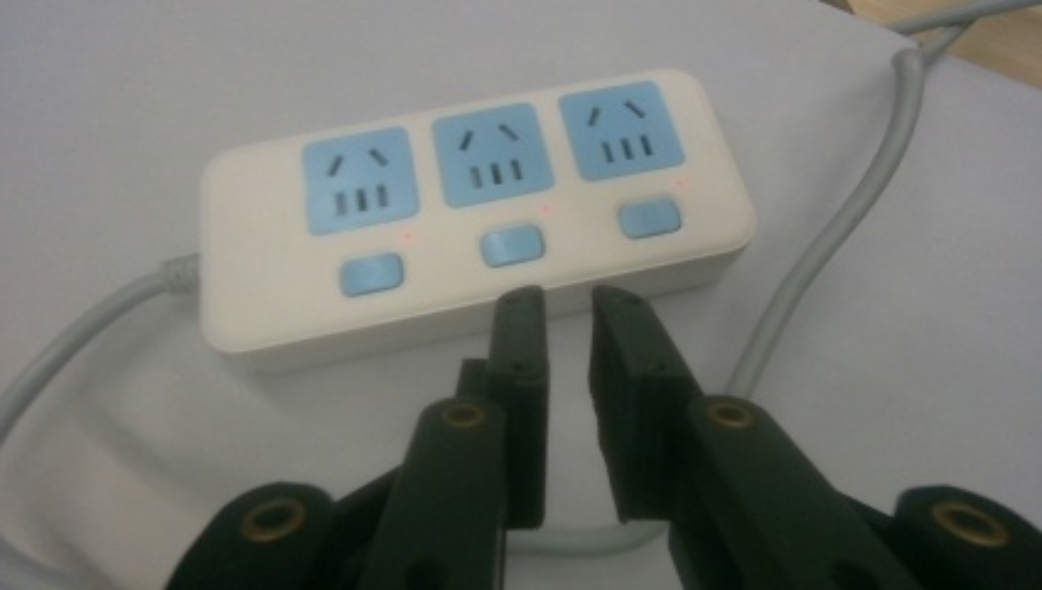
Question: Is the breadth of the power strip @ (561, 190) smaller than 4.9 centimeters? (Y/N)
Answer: N

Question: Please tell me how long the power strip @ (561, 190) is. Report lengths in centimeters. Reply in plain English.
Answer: 16.5 centimeters, roughly.

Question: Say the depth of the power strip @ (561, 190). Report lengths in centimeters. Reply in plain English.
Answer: About 16.4 centimeters from the camera.

